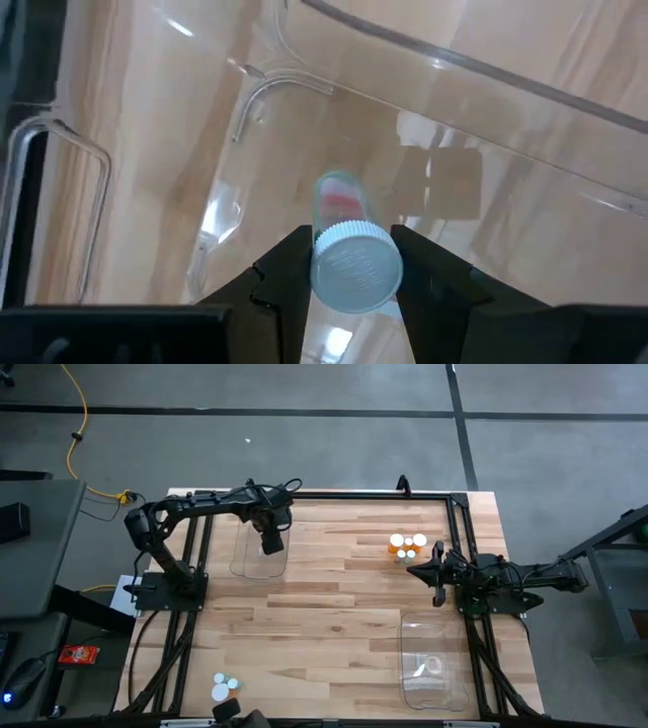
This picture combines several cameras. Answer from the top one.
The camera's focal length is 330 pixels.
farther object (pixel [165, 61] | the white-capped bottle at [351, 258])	Pixel [165, 61].
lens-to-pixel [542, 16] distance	13.9 centimeters.
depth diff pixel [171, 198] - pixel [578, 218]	2.8 centimeters.
